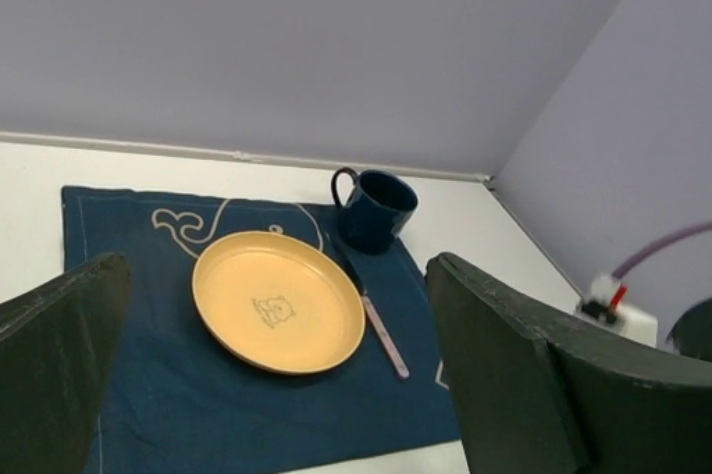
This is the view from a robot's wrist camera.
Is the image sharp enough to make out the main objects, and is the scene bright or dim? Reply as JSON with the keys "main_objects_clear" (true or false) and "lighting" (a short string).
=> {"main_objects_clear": true, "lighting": "somewhat dim and even"}
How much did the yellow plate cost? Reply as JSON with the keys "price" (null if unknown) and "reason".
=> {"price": null, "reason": "The photo shows no price, so I can't tell what it cost."}
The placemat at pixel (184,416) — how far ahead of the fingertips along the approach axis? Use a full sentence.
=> For the fingertips to be even with the placemat at pixel (184,416), the arm must advance 2.8 in.
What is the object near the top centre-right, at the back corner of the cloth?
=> A dark blue mug
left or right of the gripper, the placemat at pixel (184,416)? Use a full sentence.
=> To reach the placemat at pixel (184,416), the hand has to go left.
